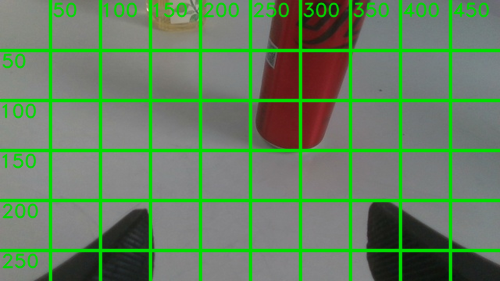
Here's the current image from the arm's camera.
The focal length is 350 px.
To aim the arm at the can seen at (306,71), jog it 0.03 m to the right and 0.03 m up.
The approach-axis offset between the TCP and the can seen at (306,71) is 0.13 m.
